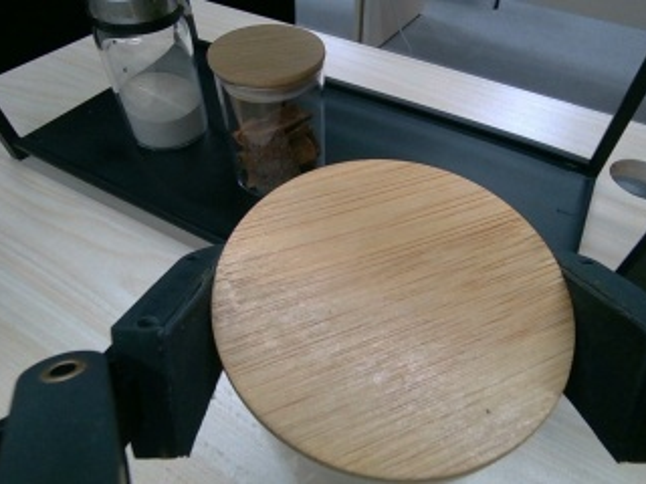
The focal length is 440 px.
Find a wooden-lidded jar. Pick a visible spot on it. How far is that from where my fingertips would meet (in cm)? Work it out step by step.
Where the fingertips would meet: at (375, 267), depth ≈ 11.2 cm
Wooden-lidded jar: at (265, 57), depth ≈ 24.6 cm
Ahead = object depth - fingertip depth = 24.6 - 11.2 = 13.4 cm
Right of the fingertips ≈ -5.1 cm
Down from the fingertips ≈ -11.0 cm
Distance = sqrt(ahead^2 + right^2 + down^2) = sqrt(13.4^2 + (-5.1)^2 + (-11.0)^2) = 18.1 cm
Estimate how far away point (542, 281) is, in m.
0.09
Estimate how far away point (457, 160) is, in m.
0.33
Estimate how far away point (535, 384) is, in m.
0.07
